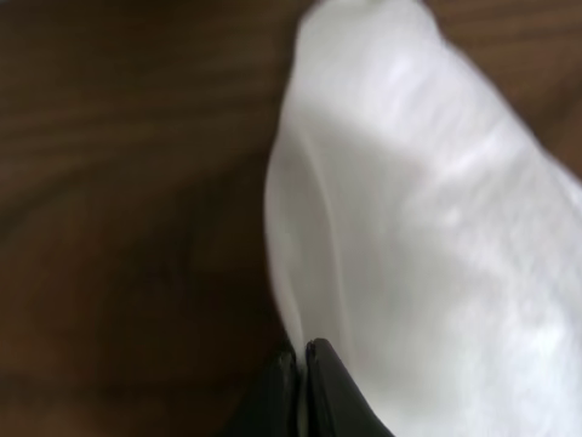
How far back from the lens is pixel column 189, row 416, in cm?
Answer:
11.6cm
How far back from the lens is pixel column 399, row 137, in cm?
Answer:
12.5cm
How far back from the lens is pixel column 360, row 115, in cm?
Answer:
12.6cm
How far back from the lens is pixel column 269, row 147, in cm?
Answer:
12.9cm
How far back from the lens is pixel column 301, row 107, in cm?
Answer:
12.7cm
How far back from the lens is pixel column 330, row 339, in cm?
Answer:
11.8cm
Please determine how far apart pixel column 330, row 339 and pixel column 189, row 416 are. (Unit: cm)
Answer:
4.7cm
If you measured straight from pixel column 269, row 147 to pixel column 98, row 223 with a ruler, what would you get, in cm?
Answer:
5.8cm
